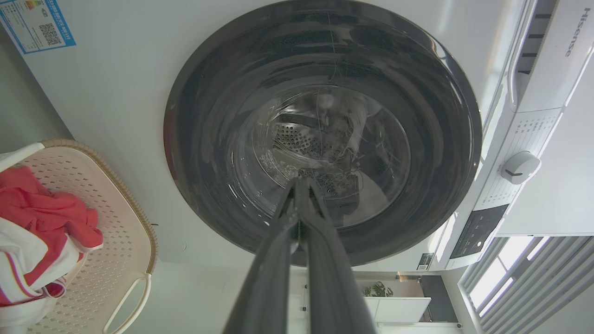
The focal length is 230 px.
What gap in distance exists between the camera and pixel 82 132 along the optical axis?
377mm

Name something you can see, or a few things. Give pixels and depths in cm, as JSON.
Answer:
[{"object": "basket", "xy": [116, 231], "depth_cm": 41.2}]

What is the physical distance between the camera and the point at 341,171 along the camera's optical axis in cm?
42.7

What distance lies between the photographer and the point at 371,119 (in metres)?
0.33

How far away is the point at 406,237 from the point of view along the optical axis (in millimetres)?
424

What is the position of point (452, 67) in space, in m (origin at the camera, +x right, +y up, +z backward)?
(0.188, 0.132, -0.270)

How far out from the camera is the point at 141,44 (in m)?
0.29

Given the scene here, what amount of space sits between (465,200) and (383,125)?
24.2 centimetres

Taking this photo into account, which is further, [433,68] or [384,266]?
[384,266]

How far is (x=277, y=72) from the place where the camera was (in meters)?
0.30

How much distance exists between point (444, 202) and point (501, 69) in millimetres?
201

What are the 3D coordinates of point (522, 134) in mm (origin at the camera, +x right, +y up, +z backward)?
(362, 67, -351)

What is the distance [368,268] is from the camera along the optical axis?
1.661 ft

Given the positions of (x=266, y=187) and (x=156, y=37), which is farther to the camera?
(x=266, y=187)

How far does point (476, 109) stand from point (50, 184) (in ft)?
2.08

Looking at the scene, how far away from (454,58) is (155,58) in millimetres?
391

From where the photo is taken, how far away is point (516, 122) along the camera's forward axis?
1.113ft
